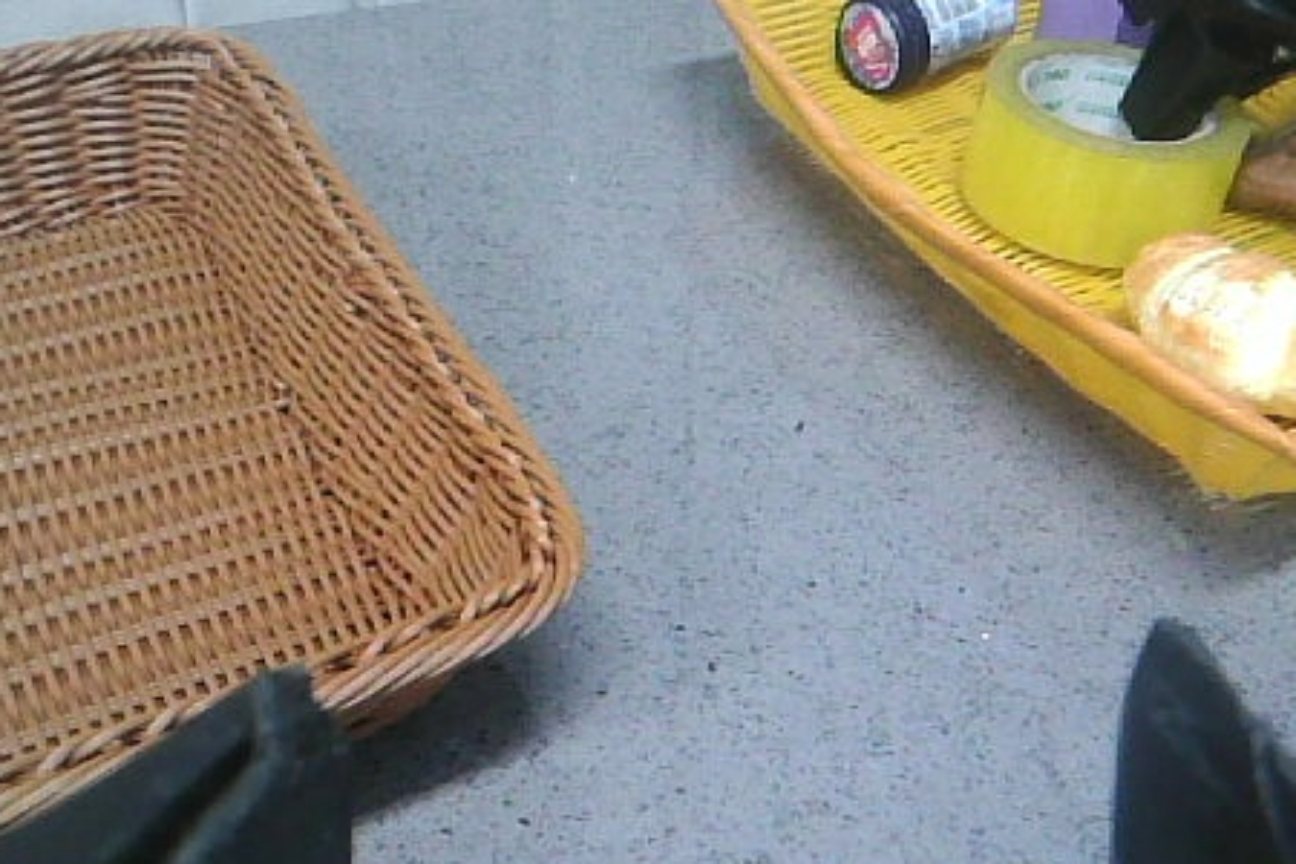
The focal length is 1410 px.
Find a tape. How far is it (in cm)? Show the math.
Location: (1067, 162)
Opposite edges: (978, 112), (1224, 204)
Size in pixels = √((1224 - 978)² + (204 - 112)²) = 263 px
True size ≈ 10.5 cm
Distance = focal length × true size / size in pixels = 1410 × 10.5 / 263 = 56.3 cm
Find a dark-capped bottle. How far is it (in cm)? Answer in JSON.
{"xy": [925, 18], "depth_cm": 64.9}
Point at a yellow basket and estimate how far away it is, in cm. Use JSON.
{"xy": [974, 257], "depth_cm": 47.8}
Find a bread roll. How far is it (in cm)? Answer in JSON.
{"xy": [1257, 321], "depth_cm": 47.1}
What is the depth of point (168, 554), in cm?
40.9
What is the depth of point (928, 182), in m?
0.619
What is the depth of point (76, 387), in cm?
46.3
